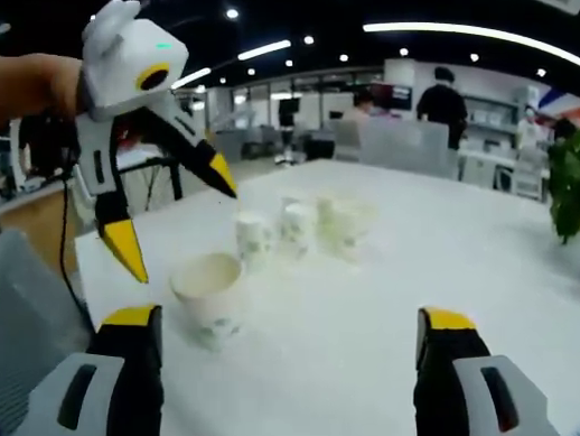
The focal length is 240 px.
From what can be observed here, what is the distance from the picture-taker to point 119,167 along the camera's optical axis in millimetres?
510

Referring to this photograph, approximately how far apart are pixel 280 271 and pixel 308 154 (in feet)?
14.824

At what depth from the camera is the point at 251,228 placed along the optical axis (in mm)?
326

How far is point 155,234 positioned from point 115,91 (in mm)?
420

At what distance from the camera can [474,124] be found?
320.2 centimetres

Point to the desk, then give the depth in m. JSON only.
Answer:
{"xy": [454, 269], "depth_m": 0.327}

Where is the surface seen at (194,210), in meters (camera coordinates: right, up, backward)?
(-0.258, 0.019, -0.604)

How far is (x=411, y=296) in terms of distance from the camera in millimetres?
286

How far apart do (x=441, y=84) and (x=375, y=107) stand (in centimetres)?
97.2

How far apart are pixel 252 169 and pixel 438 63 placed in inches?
175.22

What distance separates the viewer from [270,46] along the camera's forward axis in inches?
142.87

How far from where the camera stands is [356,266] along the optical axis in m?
0.365

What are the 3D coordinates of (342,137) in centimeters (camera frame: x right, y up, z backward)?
(55.0, 84.0, -234.9)

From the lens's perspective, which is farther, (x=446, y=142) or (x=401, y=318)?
(x=446, y=142)

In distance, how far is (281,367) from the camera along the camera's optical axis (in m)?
0.203

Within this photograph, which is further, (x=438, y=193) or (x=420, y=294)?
(x=438, y=193)

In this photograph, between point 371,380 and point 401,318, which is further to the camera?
point 401,318

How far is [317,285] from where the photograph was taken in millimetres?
326
